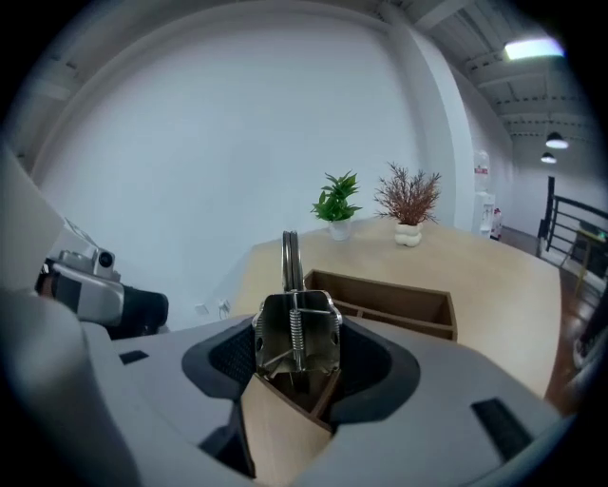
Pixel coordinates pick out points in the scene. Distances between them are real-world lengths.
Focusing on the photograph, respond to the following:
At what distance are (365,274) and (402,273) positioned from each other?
0.330ft

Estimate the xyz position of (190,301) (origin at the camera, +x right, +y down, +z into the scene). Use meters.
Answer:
(-0.792, 0.408, 0.822)

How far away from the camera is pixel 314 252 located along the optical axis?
565 millimetres

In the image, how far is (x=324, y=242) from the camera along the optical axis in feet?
2.12

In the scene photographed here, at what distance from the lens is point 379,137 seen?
74.2cm

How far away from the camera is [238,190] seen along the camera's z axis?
69.7cm

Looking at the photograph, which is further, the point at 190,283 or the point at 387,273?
the point at 190,283

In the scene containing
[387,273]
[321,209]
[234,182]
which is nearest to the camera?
[387,273]

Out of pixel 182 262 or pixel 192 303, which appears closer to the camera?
pixel 182 262

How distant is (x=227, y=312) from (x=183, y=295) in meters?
0.34

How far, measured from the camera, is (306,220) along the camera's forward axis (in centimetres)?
81.3

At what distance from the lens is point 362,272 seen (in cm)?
38.2

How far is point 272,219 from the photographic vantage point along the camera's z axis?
77.6cm

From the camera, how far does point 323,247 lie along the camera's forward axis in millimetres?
593

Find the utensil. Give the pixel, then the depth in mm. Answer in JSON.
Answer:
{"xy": [293, 328], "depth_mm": 94}

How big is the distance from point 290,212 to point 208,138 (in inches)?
24.12

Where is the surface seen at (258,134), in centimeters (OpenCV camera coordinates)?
(-22.8, -57.3, 62.6)

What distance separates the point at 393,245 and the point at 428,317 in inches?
15.86
